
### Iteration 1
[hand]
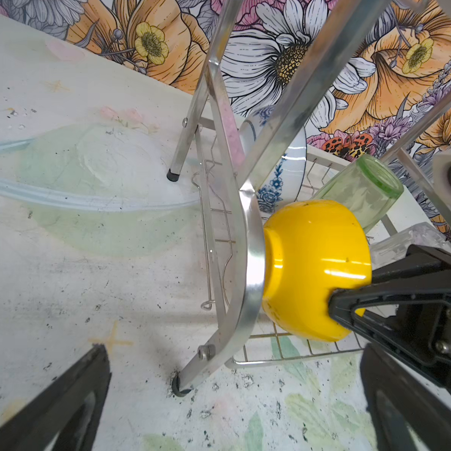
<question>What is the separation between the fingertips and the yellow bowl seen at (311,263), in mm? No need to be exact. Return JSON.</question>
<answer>{"answer_mm": 96}</answer>

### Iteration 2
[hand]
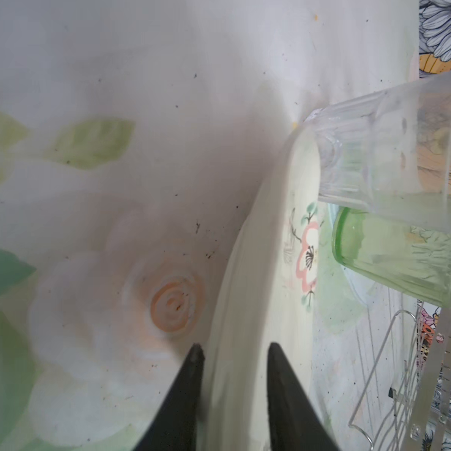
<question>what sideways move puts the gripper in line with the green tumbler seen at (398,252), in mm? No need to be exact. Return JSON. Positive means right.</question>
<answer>{"right_mm": 127}</answer>
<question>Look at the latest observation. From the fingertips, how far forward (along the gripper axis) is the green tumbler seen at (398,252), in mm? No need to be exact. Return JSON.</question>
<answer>{"answer_mm": 102}</answer>
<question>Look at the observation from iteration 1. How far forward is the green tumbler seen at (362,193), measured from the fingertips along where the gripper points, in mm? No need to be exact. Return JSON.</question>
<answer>{"answer_mm": 201}</answer>
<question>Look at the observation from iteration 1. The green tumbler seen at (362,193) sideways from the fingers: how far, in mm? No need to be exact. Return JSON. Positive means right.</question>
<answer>{"right_mm": 144}</answer>
